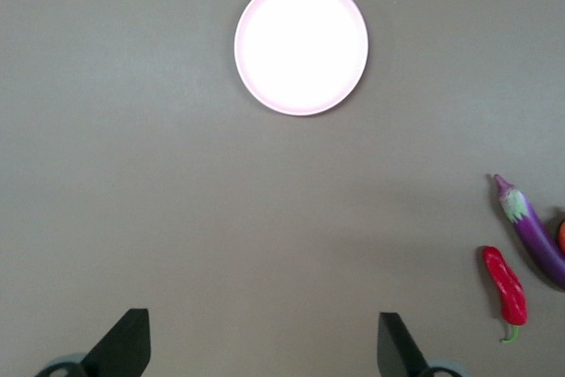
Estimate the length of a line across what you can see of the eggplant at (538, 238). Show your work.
True size: about 4.0 cm
Opposite edges: (526, 248), (547, 232)
Size in the image = sqrt((547 - 526)^2 + (248 - 232)^2) = 26 px
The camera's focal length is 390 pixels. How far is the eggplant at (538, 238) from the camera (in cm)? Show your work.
Depth = focal length * true size / size in the image = 390 * 4.0 / 26 = 60.0 cm
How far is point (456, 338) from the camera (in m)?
0.67
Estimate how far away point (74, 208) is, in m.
0.66
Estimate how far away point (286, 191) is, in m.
0.64
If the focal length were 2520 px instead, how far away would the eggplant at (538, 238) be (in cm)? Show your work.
Depth = focal length * true size / size in the image = 2520 * 4.0 / 26 = 387.7 cm
